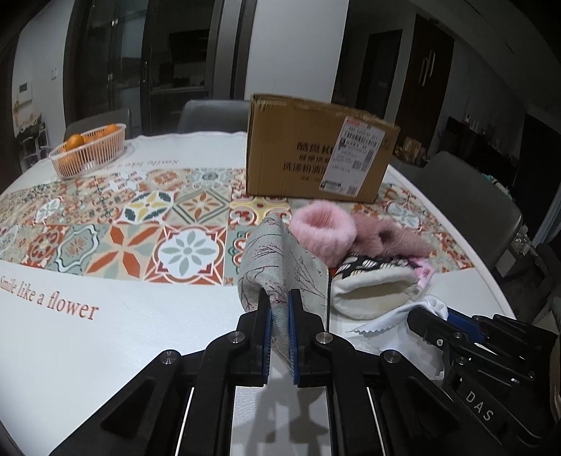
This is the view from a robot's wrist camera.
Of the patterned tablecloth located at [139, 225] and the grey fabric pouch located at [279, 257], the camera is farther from the patterned tablecloth.
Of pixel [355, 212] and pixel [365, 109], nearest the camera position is pixel [355, 212].
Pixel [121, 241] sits 23.3 cm from the camera.
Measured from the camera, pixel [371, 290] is 19.8 cm away.
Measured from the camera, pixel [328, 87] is 124.9 cm away.
